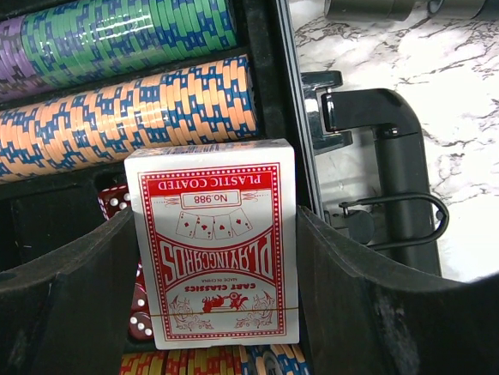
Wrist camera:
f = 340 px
How far left/right must the TCP travel to sit in line with the red-backed card deck at [214, 205], in cm? Digits only. Positive means right.
-0.1
